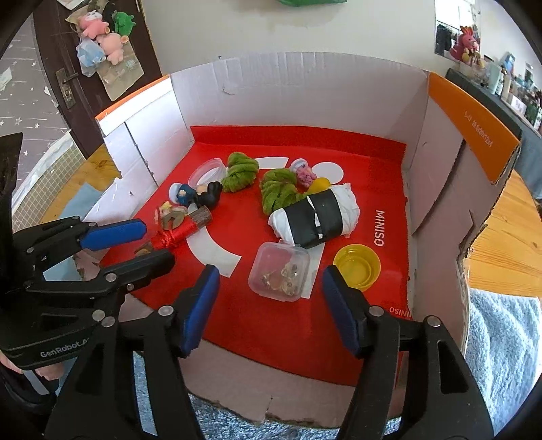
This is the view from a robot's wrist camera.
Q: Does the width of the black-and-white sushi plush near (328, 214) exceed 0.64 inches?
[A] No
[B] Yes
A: [B]
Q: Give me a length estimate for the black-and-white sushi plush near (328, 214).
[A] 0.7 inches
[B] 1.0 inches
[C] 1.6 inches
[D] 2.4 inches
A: [D]
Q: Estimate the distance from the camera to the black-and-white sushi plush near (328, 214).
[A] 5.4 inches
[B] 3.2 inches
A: [A]
